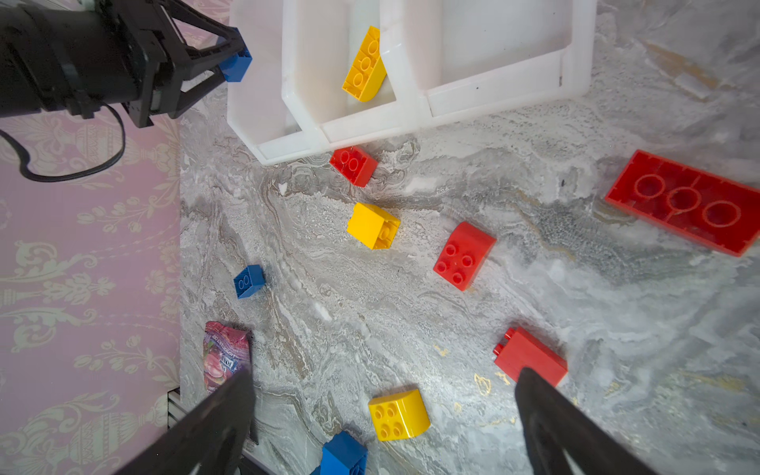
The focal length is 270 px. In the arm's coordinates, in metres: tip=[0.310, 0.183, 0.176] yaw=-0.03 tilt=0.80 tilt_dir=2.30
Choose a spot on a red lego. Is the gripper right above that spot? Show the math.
Red lego: at (695, 203)
Where the gripper would land: (490, 307)
Gap right in the image ≈ 0.117 m
Gap up in the image ≈ 0.069 m
Image right, in the arm's axes = (cos(yaw), sin(yaw)) = (cos(-0.03), sin(-0.03)) = (1.000, -0.030)
Image up, in the arm's axes = (-sin(yaw), cos(yaw)) = (0.030, 1.000)
Move = gap right × image right + gap up × image up = 0.117 × (1.000, -0.030) + 0.069 × (0.030, 1.000) = (0.119, 0.065) m
Goal = tip + move = (0.310, 0.183) + (0.119, 0.065) = (0.429, 0.248) m
Length of the move = √(0.119² + 0.065²) = 0.136 m
Lined up (within 0.02 m)? 0.136 ≥ 0.02, so no
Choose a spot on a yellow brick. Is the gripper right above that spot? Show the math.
Yellow brick: at (373, 226)
Where the gripper would land: (490, 307)
Gap right in the image ≈ -0.098 m
Gap up in the image ≈ 0.068 m
Image right, in the arm's axes = (cos(yaw), sin(yaw)) = (cos(-0.03), sin(-0.03)) = (1.000, -0.030)
Image up, in the arm's axes = (-sin(yaw), cos(yaw)) = (0.030, 1.000)
Move = gap right × image right + gap up × image up = -0.098 × (1.000, -0.030) + 0.068 × (0.030, 1.000) = (-0.096, 0.071) m
Goal = tip + move = (0.310, 0.183) + (-0.096, 0.071) = (0.214, 0.254) m
Length of the move = √((-0.096)² + 0.071²) = 0.119 m
Lined up (within 0.02 m)? 0.119 ≥ 0.02, so no
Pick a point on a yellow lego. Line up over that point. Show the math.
Yellow lego: at (365, 76)
Where the gripper would land: (490, 307)
Gap right in the image ≈ -0.113 m
Gap up in the image ≈ 0.219 m
Image right, in the arm's axes = (cos(yaw), sin(yaw)) = (cos(-0.03), sin(-0.03)) = (1.000, -0.030)
Image up, in the arm's axes = (-sin(yaw), cos(yaw)) = (0.030, 1.000)
Move = gap right × image right + gap up × image up = -0.113 × (1.000, -0.030) + 0.219 × (0.030, 1.000) = (-0.106, 0.222) m
Goal = tip + move = (0.310, 0.183) + (-0.106, 0.222) = (0.204, 0.405) m
Length of the move = √((-0.106)² + 0.222²) = 0.246 m
Lined up before the move (within 0.02 m)? 0.246 ≥ 0.02, so no
